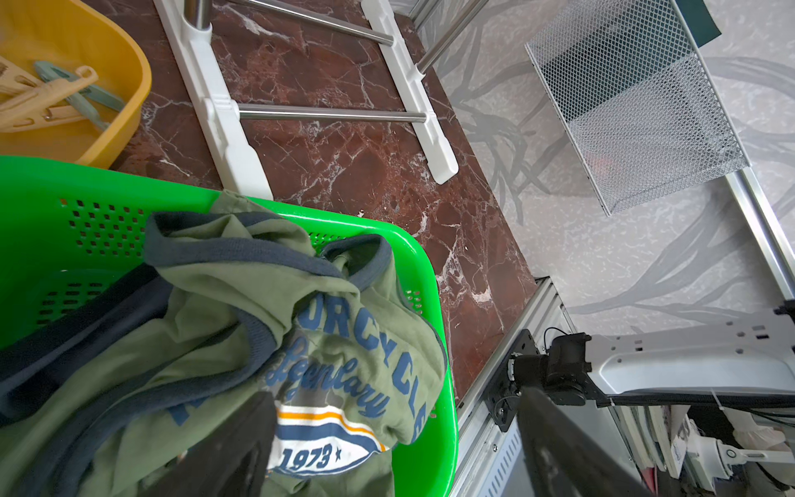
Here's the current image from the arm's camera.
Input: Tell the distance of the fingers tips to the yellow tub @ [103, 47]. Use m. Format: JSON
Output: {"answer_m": 0.363}
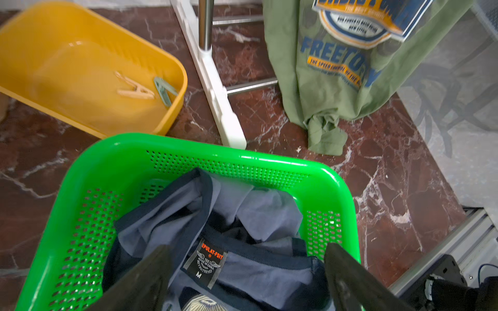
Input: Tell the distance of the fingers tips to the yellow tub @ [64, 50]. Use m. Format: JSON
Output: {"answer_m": 0.443}
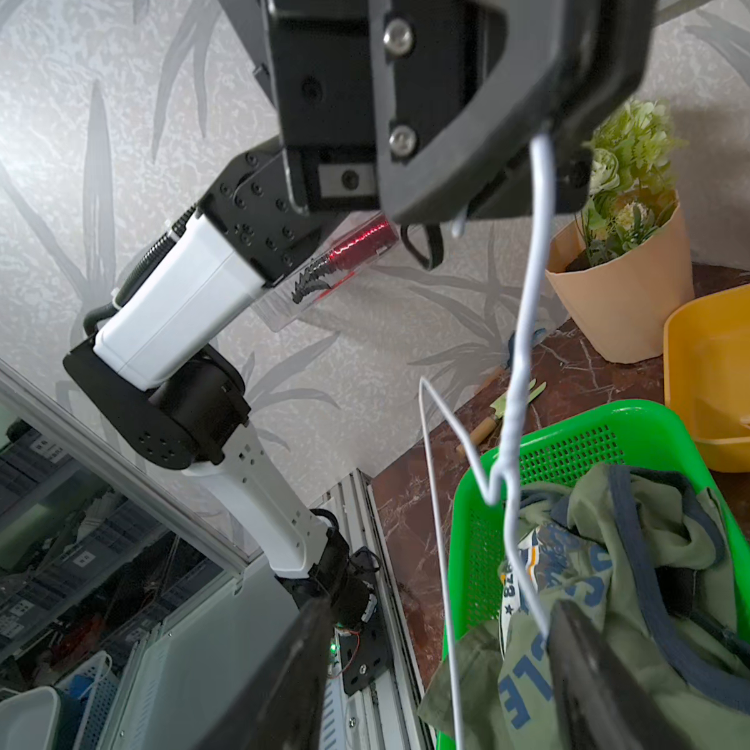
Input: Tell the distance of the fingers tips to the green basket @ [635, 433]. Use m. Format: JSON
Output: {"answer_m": 0.442}
